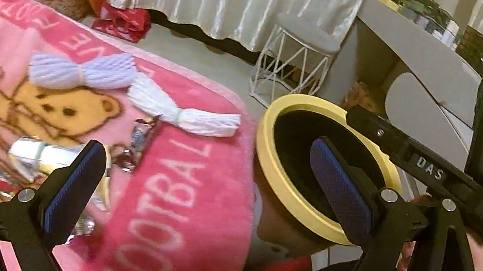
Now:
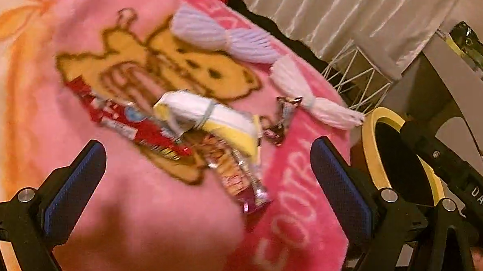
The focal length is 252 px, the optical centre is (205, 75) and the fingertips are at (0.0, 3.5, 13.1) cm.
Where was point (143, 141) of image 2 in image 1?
out of view
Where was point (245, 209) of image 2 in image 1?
[68, 242]
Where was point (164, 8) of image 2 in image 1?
[25, 59]
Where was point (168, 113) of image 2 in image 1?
[15, 160]
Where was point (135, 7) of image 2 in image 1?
[3, 64]
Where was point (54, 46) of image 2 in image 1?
out of view
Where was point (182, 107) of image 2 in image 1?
[20, 154]
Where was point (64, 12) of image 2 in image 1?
out of view
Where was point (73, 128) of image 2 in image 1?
out of view
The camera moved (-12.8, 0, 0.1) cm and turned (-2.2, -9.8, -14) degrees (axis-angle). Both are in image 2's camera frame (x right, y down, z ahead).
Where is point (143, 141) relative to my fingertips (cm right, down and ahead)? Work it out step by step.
Match in image 1: out of view, so can't triangulate
Estimated depth ~ 17.4 cm
Right of the camera ~ -4.5 cm
Down from the camera ~ 4.8 cm
Offset = (right, down, depth) - fingertips = (-4.5, 4.8, 17.4) - (0.0, 3.5, 13.1) = (-4.5, 1.3, 4.3) cm
Between the fingers? no
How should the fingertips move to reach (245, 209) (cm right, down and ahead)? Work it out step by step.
Match in image 1: (68, 242)
Lens distortion: too large to triangulate
Estimated depth ~ 15.4 cm
Right of the camera ~ 2.8 cm
Down from the camera ~ 9.3 cm
Offset = (right, down, depth) - fingertips = (2.8, 9.3, 15.4) - (0.0, 3.5, 13.1) = (2.8, 5.8, 2.3) cm
Between the fingers? no
